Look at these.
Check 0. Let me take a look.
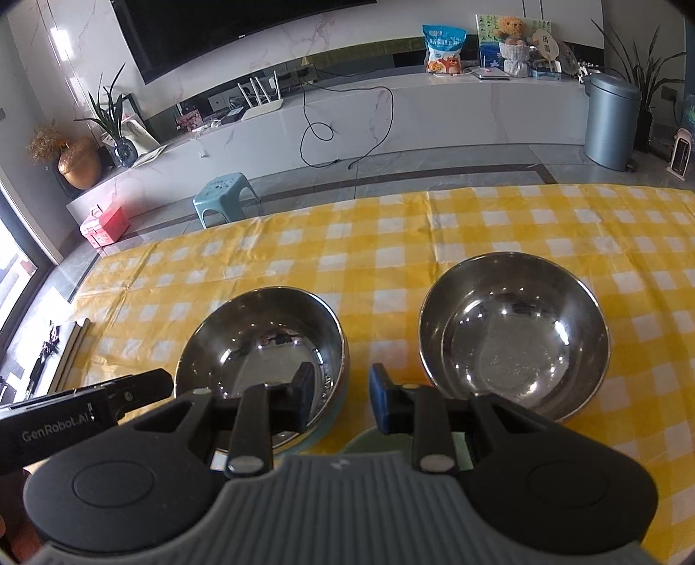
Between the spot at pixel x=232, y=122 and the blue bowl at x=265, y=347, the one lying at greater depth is the spot at pixel x=232, y=122.
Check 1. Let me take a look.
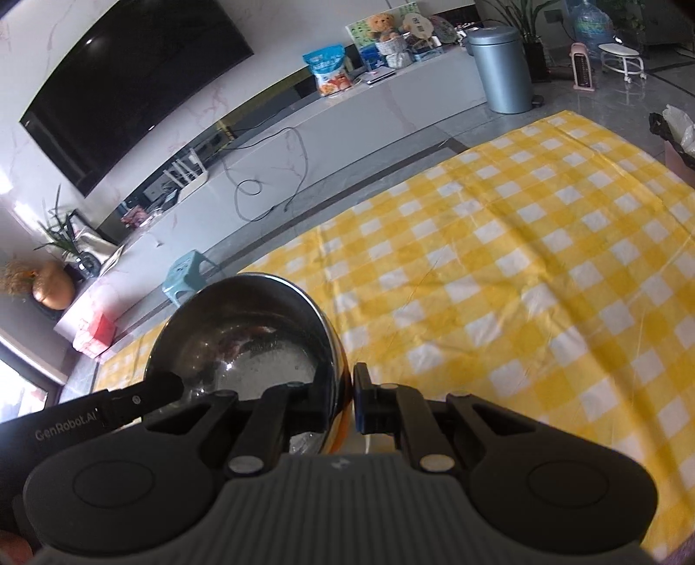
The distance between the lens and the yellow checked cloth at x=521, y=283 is thirty centimetres.
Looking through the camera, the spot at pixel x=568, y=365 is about twenty-three centimetres away.
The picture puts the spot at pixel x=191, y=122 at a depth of one hundred thirty-seven centimetres.
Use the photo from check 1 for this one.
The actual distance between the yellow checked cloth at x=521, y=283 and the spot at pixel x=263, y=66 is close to one hundred fifty-five centimetres.
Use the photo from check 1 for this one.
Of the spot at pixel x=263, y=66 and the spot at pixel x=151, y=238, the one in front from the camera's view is the spot at pixel x=263, y=66.
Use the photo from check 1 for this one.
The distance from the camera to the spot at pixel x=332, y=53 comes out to one hundred twenty-four centimetres.
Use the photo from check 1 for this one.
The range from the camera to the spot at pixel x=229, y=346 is eighteen centimetres.
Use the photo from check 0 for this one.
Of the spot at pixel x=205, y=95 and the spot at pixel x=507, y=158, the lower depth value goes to the spot at pixel x=507, y=158.
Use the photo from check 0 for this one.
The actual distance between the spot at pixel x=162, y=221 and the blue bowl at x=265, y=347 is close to one hundred sixty-one centimetres.
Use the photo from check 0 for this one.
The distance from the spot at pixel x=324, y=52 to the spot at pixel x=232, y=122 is fifty-five centimetres.
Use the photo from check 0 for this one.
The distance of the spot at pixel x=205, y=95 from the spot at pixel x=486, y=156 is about one hundred forty-four centimetres.
